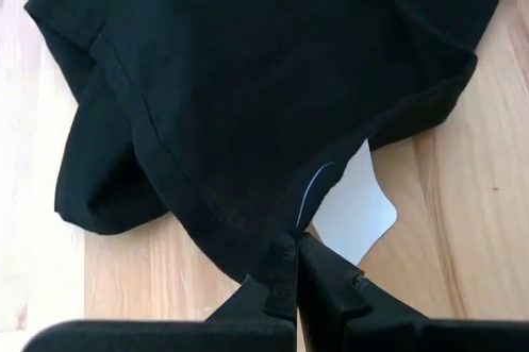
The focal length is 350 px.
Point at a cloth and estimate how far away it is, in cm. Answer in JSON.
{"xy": [235, 91], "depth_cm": 17.7}
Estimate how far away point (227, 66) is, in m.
0.179
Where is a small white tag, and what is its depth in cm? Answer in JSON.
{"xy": [357, 214], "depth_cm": 15.5}
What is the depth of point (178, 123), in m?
0.178
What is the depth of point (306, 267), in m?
0.083
